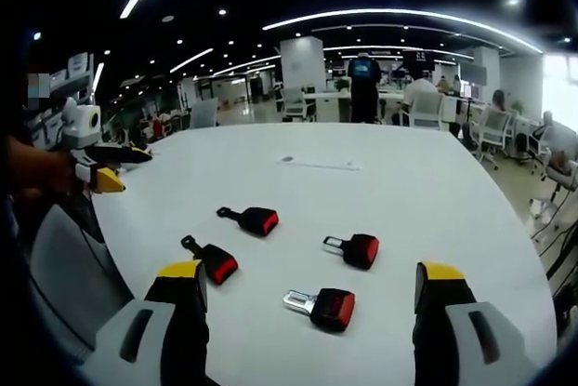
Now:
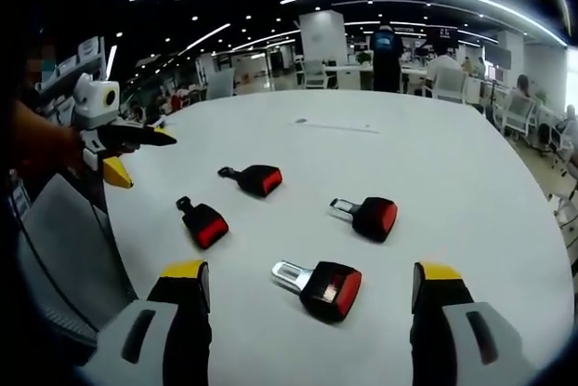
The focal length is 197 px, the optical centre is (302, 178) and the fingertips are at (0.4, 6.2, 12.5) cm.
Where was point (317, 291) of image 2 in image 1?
[323, 311]
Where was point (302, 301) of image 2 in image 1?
[311, 321]
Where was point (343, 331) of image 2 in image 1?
[346, 339]
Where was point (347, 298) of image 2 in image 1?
[346, 314]
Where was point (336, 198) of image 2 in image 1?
[328, 236]
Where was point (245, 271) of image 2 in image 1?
[259, 301]
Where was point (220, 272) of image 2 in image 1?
[236, 302]
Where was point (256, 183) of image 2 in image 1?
[256, 224]
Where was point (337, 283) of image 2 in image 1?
[338, 303]
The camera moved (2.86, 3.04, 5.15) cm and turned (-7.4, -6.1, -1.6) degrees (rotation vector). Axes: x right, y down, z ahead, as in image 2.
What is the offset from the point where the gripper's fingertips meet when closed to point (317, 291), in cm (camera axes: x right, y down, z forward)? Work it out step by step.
In image 1: (323, 311)
Lens distortion: too large to triangulate
Depth by eye ~ 15.4 cm
Right of the camera ~ 1.3 cm
Down from the camera ~ 10.0 cm
Offset = (right, down, depth) - fingertips = (1.3, 10.0, 15.4) - (0.4, 6.2, 12.5) = (0.9, 3.8, 2.9) cm
Is that point where the fingertips would close? no
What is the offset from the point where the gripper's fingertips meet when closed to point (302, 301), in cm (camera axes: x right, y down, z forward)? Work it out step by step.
In image 1: (311, 321)
Lens distortion: too large to triangulate
Depth by eye ~ 15.9 cm
Right of the camera ~ 0.0 cm
Down from the camera ~ 11.6 cm
Offset = (right, down, depth) - fingertips = (0.0, 11.6, 15.9) - (0.4, 6.2, 12.5) = (-0.4, 5.4, 3.4) cm
Is that point where the fingertips would close? no
